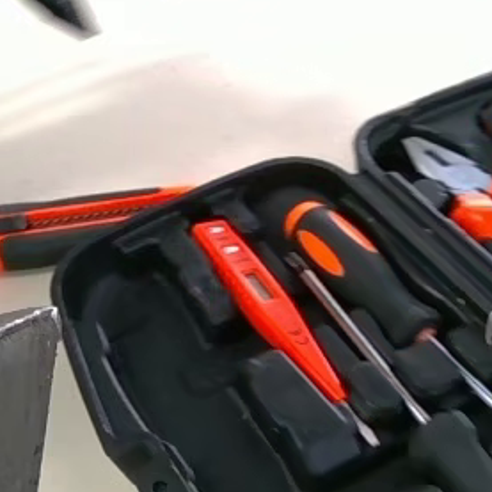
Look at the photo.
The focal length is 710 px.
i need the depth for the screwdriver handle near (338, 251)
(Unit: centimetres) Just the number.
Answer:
26.9
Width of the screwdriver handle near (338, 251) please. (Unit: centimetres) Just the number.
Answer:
2.4
